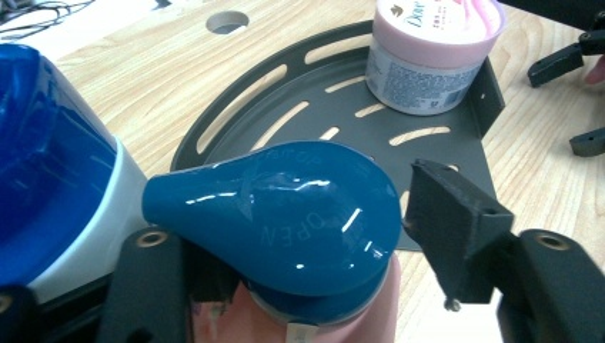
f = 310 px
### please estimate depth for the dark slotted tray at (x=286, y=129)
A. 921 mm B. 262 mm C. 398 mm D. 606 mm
B. 262 mm

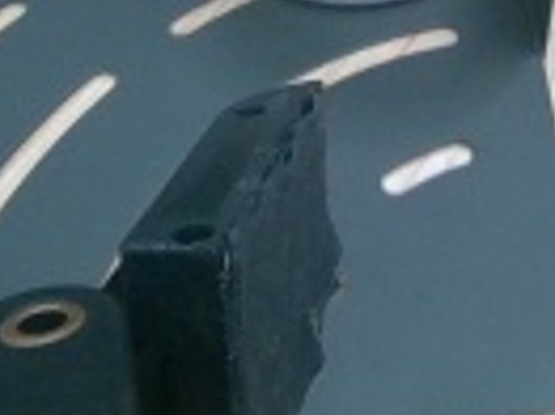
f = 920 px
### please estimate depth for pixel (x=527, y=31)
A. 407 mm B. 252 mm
B. 252 mm

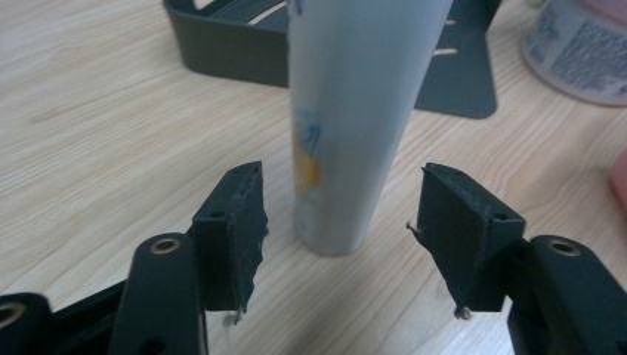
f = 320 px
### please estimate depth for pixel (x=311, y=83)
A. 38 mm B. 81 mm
B. 81 mm

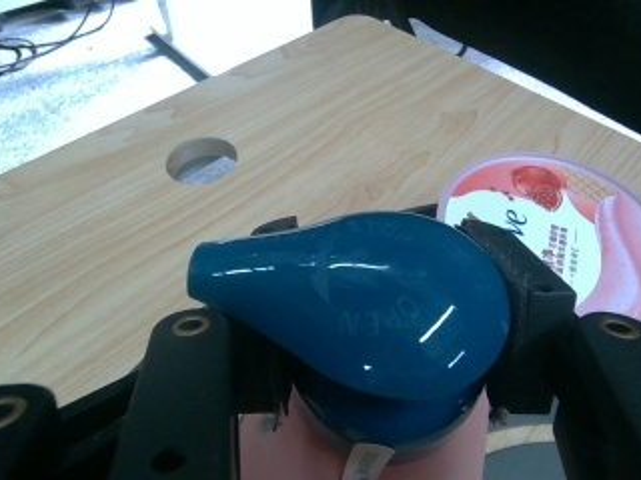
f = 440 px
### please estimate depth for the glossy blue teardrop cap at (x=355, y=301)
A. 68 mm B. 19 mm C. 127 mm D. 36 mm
A. 68 mm

